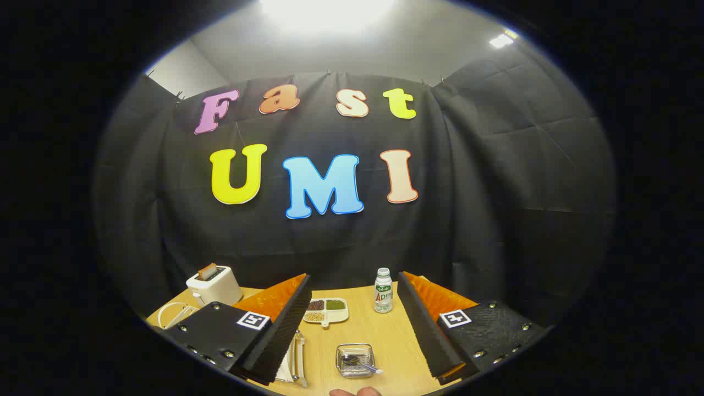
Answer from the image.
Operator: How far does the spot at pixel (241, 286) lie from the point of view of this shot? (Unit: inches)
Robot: Approx. 25.5 inches.
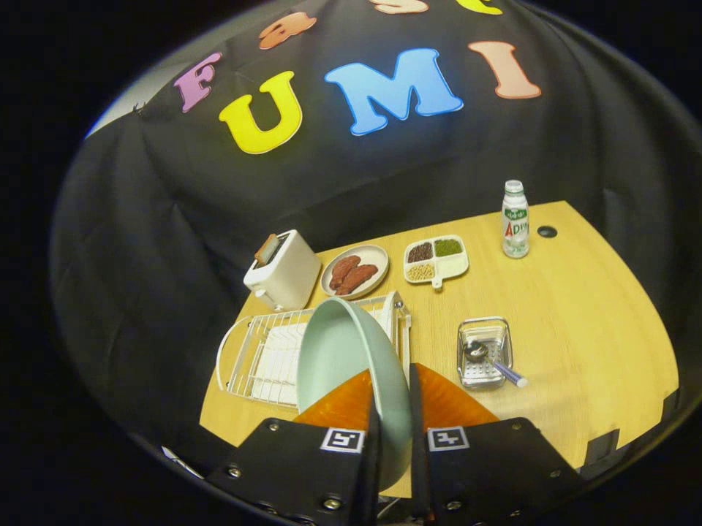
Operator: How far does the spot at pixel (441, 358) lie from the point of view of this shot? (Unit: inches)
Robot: Approx. 14.2 inches.
